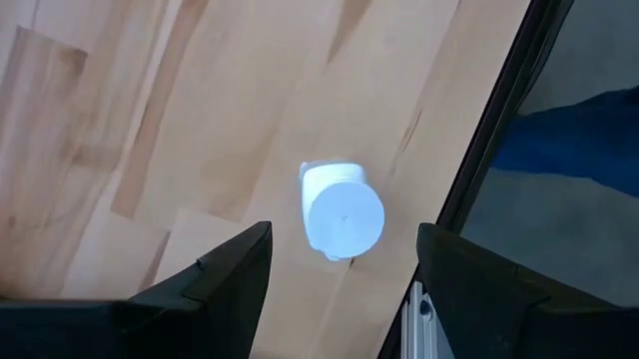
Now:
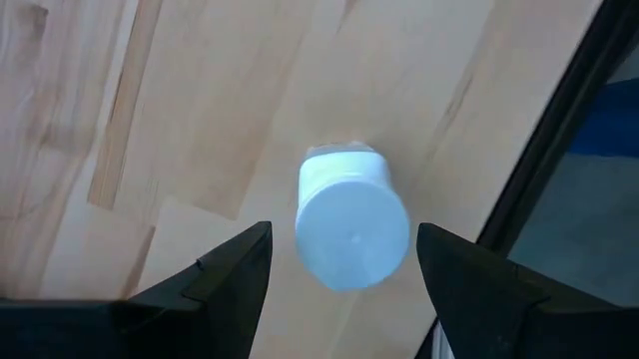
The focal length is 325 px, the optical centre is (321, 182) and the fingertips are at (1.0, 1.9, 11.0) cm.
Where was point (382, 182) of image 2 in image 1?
[366, 184]
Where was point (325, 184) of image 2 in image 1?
[326, 185]
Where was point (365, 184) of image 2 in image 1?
[355, 185]
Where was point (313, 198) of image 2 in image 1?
[317, 197]
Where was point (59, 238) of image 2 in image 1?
[82, 244]
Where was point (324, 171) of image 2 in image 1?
[322, 176]
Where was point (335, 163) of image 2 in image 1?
[331, 171]
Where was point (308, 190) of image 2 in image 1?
[311, 191]
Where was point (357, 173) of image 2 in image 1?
[348, 177]
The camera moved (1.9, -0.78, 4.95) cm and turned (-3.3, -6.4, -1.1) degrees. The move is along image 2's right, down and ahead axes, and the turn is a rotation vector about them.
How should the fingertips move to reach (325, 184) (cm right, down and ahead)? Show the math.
Match in image 1: (326, 185)
Lens distortion: small
Without the rotation = (326, 185) rotated by (3.3, 6.4, 1.1) degrees = (363, 167)
Disparity in x = 363 - 325 = 38 px
Pixels from centre = 363 - 321 = 42 px
Depth = (focal length * move right - pixels from centre * move ahead) / disparity = (325 * 1.9 - 42 * 4.95) / 38 = (617.5 - 207.9) / 38 = 409.6 / 38 = 10.8 cm
Right of the camera = (x - centre x) * depth / focal length = (325 - 321) * 10.8 / 325 = 0.1 cm
Down from the camera = (y - centre y) * depth / focal length = (184 - 182) * 10.8 / 325 = 0.1 cm
From the fingertips = (right, down, depth) - fingertips = (0.1, 0.1, 10.8) - (1.0, 1.9, 11.0) = (-0.9, -1.8, -0.2) cm
Between the fingers? maybe
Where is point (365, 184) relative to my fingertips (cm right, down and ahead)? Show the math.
Match in image 1: (355, 185)
Lens distortion: small
Without the rotation = (355, 185) rotated by (3.3, 6.4, 1.1) degrees = (392, 167)
Disparity in x = 392 - 365 = 27 px
Pixels from centre = 392 - 321 = 71 px
Depth = (focal length * move right - pixels from centre * move ahead) / disparity = (325 * 1.9 - 71 * 4.95) / 27 = (617.5 - 351.45) / 27 = 266.05 / 27 = 9.9 cm
Right of the camera = (x - centre x) * depth / focal length = (365 - 321) * 9.9 / 325 = 1.3 cm
Down from the camera = (y - centre y) * depth / focal length = (184 - 182) * 9.9 / 325 = 0.1 cm
From the fingertips = (right, down, depth) - fingertips = (1.3, 0.1, 9.9) - (1.0, 1.9, 11.0) = (0.3, -1.8, -1.1) cm
Between the fingers? no
